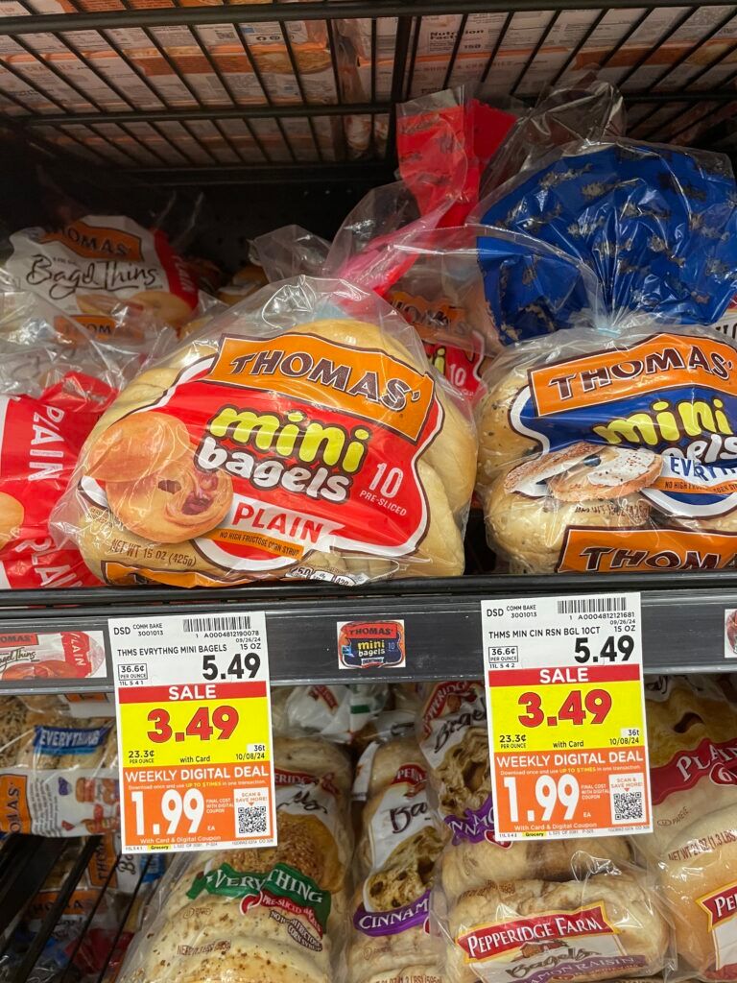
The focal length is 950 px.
depth of the plastic bag of bagels at [279, 451]
(in cm) Roughly is fine.
Around 44 centimetres.
